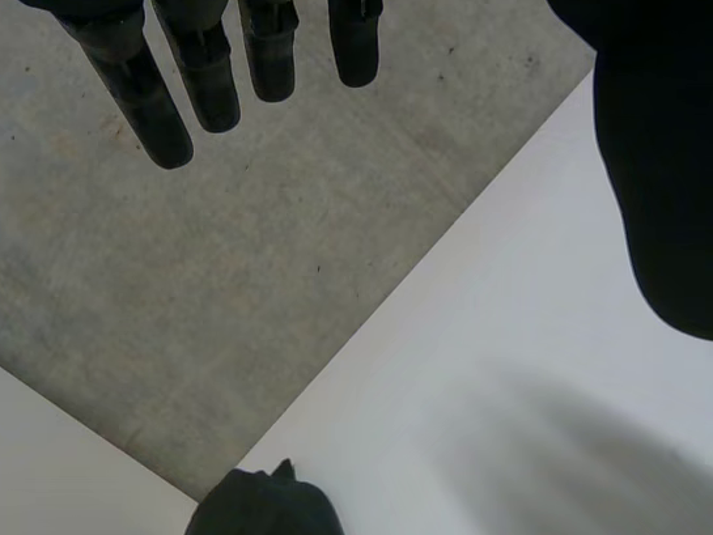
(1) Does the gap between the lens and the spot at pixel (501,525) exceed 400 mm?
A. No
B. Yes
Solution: A
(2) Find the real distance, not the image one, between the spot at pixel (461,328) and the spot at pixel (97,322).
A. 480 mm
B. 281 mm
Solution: A
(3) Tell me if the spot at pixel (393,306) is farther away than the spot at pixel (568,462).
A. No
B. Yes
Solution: B
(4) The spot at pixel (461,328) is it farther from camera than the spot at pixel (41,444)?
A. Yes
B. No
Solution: B
